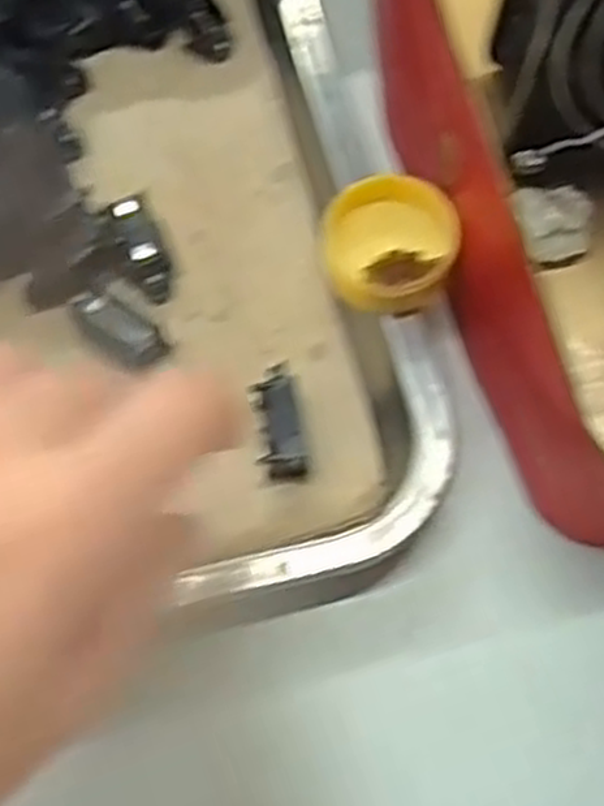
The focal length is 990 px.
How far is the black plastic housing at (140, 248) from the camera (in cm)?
31.9
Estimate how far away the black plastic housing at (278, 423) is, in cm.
30.4
